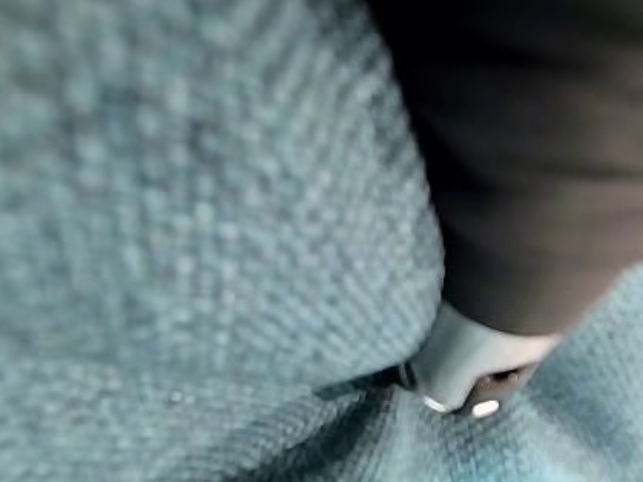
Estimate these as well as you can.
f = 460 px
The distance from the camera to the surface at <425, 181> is 6.8 cm.
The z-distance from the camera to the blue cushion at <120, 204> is 4.8 cm.
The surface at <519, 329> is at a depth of 7.5 cm.
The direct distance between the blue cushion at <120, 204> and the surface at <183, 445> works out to 3.7 cm.
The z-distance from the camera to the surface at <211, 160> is 5.1 cm.
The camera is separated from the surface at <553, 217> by 6.1 cm.
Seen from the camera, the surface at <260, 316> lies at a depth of 6.1 cm.
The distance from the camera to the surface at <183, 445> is 6.5 cm.
